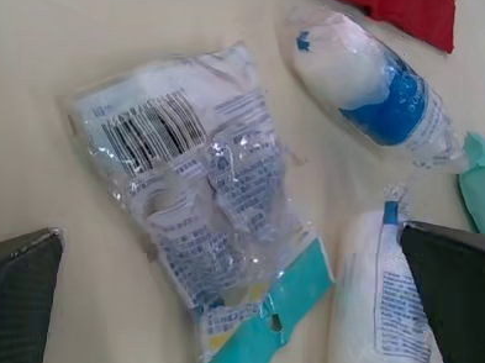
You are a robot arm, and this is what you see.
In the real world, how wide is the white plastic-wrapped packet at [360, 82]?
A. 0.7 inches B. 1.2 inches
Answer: B.
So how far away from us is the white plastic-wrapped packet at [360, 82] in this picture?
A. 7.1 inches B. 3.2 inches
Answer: A.
